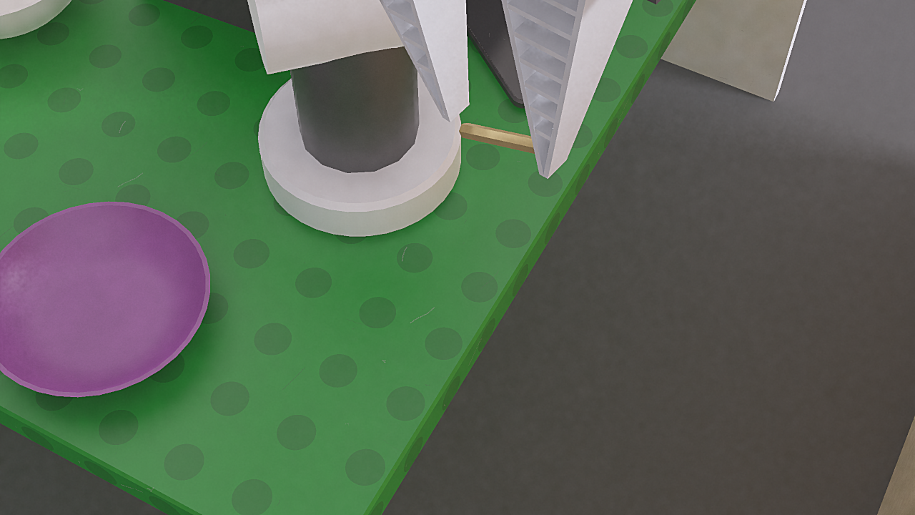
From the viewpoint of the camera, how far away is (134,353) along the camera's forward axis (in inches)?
31.36

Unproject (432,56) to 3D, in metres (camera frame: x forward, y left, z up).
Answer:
(0.401, 0.008, 0.062)

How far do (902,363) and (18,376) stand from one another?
42.62 inches

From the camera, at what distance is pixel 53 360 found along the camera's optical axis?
793mm

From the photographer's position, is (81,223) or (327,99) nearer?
(327,99)

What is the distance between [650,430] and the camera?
1463mm

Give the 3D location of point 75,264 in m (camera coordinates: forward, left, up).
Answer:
(0.832, 0.246, -0.004)

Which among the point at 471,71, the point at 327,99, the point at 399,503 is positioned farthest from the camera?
the point at 399,503

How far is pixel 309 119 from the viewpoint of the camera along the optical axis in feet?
2.664

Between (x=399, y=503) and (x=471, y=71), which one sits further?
(x=399, y=503)

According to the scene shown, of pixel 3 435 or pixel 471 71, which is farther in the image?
pixel 3 435

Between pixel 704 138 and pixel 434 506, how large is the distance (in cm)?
62.7

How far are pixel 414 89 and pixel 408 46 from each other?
1.360ft

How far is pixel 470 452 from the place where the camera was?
1.448m

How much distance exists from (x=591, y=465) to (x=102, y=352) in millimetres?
760

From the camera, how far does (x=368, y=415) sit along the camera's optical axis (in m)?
0.777

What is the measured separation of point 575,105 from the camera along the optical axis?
0.376m

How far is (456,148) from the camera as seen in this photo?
33.53 inches

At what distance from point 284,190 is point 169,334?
118mm

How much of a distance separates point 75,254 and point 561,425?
0.755 meters

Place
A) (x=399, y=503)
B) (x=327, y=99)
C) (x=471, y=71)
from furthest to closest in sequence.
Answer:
(x=399, y=503)
(x=471, y=71)
(x=327, y=99)

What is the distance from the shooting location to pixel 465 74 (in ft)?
1.381

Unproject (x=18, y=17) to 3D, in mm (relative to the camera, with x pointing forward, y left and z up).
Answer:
(902, 306, 167)
